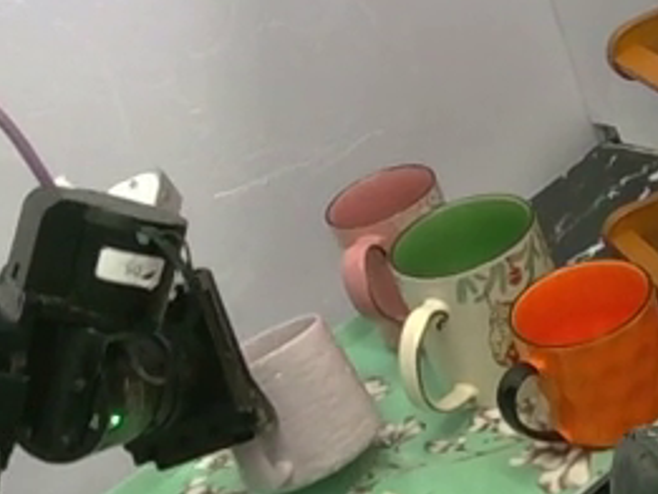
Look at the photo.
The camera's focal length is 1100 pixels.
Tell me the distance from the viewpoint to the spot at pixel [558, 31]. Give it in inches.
40.3

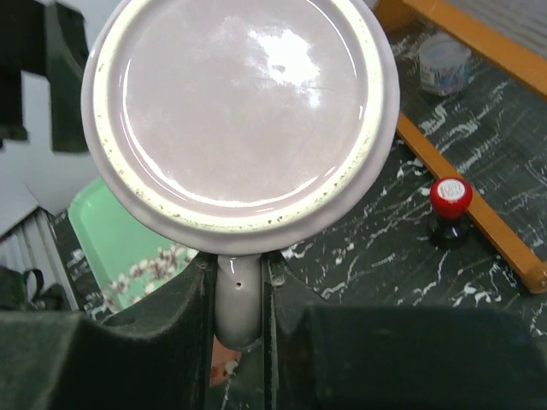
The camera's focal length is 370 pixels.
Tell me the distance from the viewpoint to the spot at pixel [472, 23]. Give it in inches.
13.4

